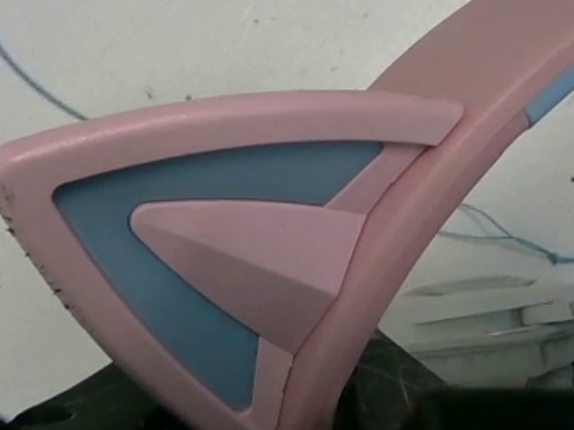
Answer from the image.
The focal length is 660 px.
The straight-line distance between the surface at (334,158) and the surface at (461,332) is 287 mm.
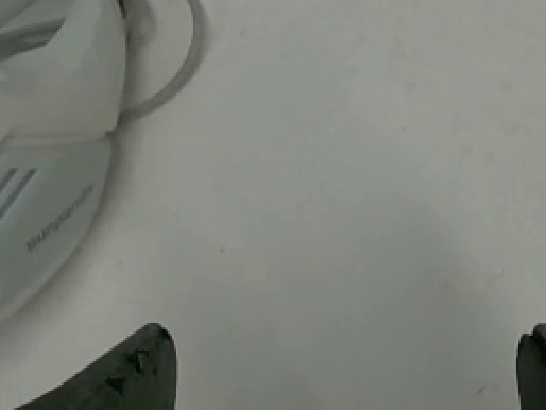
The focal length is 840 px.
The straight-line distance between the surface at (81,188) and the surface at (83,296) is 51 mm.
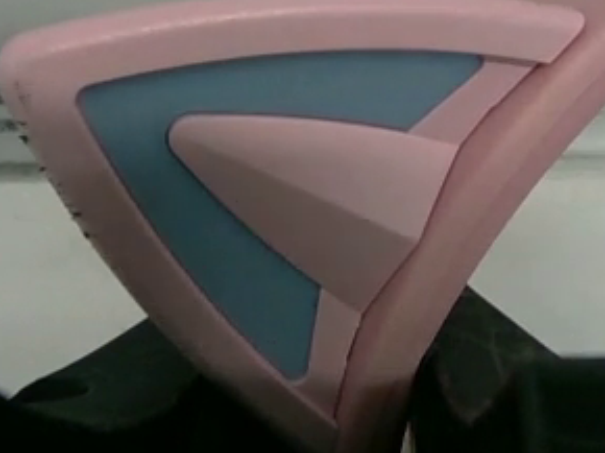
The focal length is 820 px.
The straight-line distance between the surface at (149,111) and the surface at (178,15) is 8 mm.
